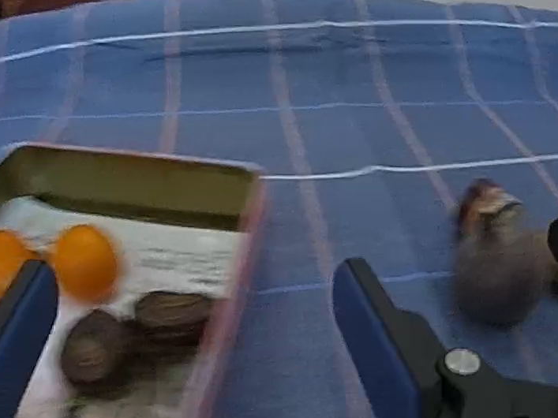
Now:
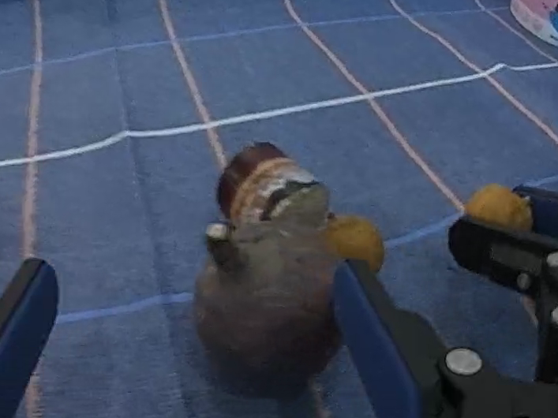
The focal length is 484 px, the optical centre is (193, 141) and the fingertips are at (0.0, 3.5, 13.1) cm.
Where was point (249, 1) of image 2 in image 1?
[442, 78]
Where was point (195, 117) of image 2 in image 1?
[420, 162]
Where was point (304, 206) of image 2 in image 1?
[521, 215]
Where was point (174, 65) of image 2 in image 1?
[396, 122]
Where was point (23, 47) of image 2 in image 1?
[266, 92]
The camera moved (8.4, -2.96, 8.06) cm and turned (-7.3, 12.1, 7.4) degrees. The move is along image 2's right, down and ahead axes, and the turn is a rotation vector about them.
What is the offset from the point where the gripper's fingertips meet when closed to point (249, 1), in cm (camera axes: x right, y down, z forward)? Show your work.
In image 1: (442, 78)
Lens distortion: too large to triangulate
Depth: about 33.3 cm
Right of the camera: about 4.0 cm
Down from the camera: about -10.0 cm
From the fingertips = (right, down, depth) - fingertips = (4.0, -10.0, 33.3) - (0.0, 3.5, 13.1) = (4.0, -13.5, 20.2) cm
Would the fingertips close on that exact spot? no
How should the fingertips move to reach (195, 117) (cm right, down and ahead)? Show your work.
In image 1: (420, 162)
Lens distortion: too large to triangulate
Depth: about 24.3 cm
Right of the camera = (x - centre x) * depth / focal length = (195 - 193) * 24.3 / 484 = 0.1 cm
Down from the camera = (y - centre y) * depth / focal length = (117 - 141) * 24.3 / 484 = -1.2 cm
From the fingertips = (right, down, depth) - fingertips = (0.1, -1.2, 24.3) - (0.0, 3.5, 13.1) = (0.1, -4.7, 11.2) cm
Would the fingertips close on that exact spot? no
